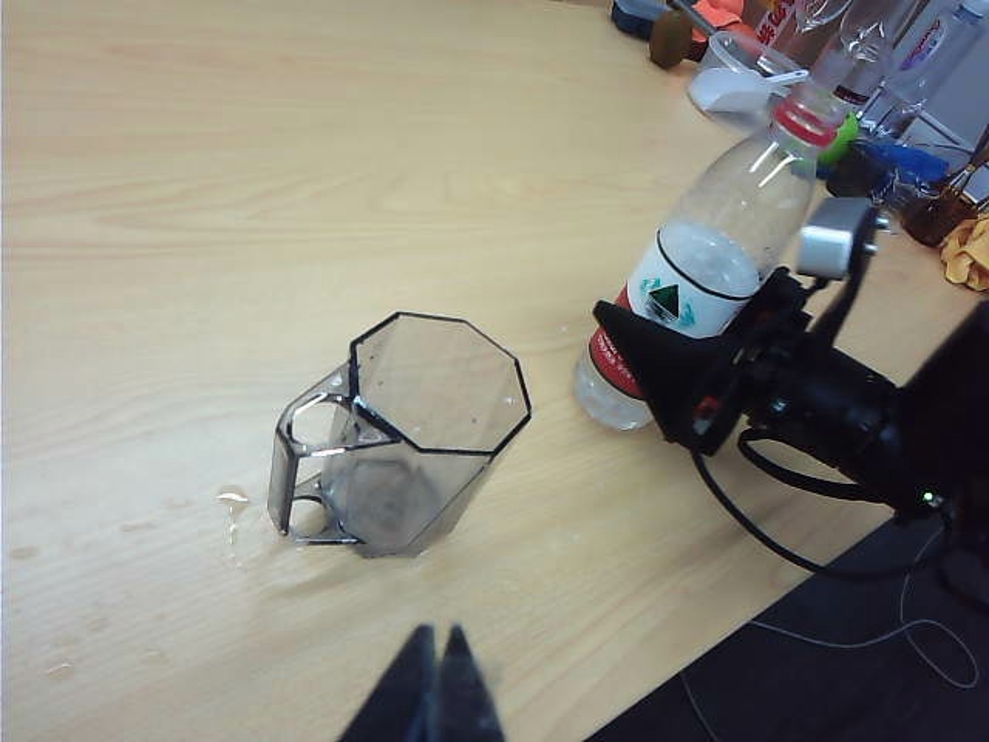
Let me know the depth of the red-and-white label near (680, 296).
Approx. 0.382 meters

lateral offset of the red-and-white label near (680, 296) from the gripper fingers?
Right by 0.101 meters

